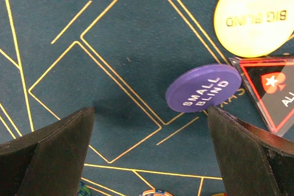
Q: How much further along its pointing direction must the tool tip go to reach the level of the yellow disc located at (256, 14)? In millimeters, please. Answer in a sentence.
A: The forward offset of the yellow disc located at (256, 14) from the gripper's fingertips along the gripper's axis is 30 millimeters.
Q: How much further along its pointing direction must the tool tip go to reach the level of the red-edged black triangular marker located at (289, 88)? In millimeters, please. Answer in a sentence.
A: The forward offset of the red-edged black triangular marker located at (289, 88) from the gripper's fingertips along the gripper's axis is 5 millimeters.
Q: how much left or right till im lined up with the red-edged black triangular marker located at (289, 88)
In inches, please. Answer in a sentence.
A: With respect to the gripper tips, the lateral displacement of the red-edged black triangular marker located at (289, 88) is 3.6 inches right.
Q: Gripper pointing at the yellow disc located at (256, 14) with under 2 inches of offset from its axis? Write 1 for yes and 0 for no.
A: 0
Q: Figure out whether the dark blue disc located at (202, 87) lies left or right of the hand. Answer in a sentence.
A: With respect to the fingers, the dark blue disc located at (202, 87) is located on the right.
